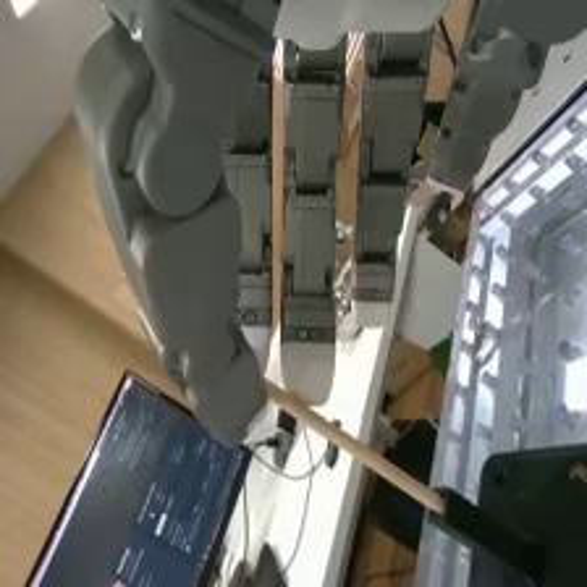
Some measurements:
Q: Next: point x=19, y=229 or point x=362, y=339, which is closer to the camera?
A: point x=362, y=339
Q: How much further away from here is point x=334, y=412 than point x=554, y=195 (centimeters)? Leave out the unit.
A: 43.1
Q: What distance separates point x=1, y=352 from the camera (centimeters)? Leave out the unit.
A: 229.1
